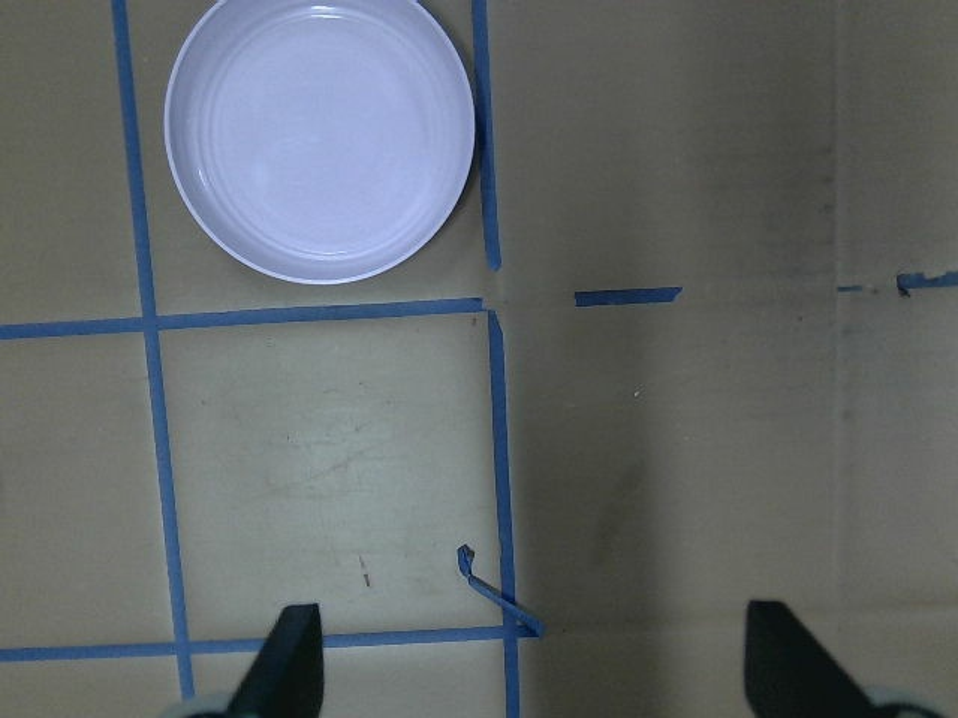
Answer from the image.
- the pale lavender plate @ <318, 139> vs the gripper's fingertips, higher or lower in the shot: higher
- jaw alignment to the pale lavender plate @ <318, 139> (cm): left by 12, then up by 17
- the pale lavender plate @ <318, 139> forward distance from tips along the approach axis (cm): 32
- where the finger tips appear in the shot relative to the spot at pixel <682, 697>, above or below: above
